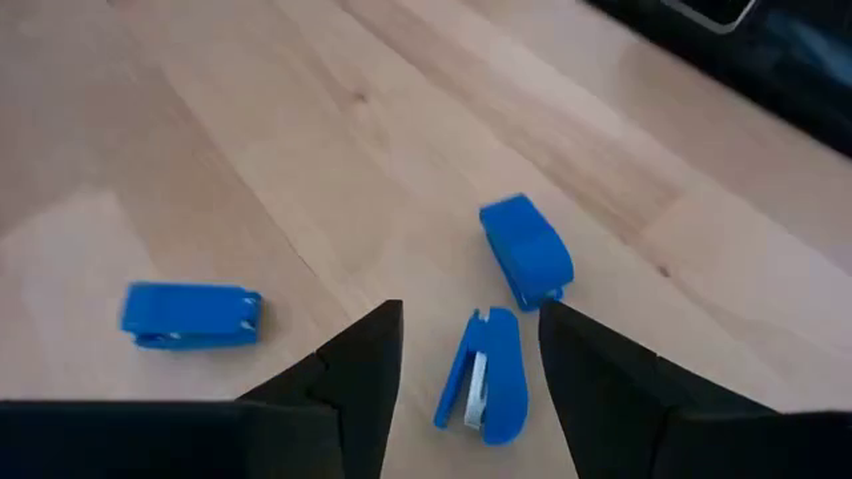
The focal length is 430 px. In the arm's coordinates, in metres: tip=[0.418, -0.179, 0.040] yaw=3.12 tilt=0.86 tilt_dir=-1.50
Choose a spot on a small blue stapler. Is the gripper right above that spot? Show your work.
Small blue stapler: at (486, 377)
Going straight down, the gripper lands at: (471, 346)
Gap right in the image ≈ 0.004 m
Gap up in the image ≈ -0.009 m
Image right, in the arm's axes = (cos(yaw), sin(yaw)) = (cos(3.12), sin(3.12)) = (-1.000, 0.022)
Image up, in the arm's axes = (-sin(yaw), cos(yaw)) = (-0.022, -1.000)
Move = gap right × image right + gap up × image up = 0.004 × (-1.000, 0.022) + (-0.009) × (-0.022, -1.000) = (-0.004, 0.009) m
Target = tip + move = (0.418, -0.179) + (-0.004, 0.009) = (0.414, -0.170) m
Distance to move = √((-0.004)² + 0.009²) = 0.010 m
Lined up (within 0.02 m)? 0.010 < 0.02, so yes
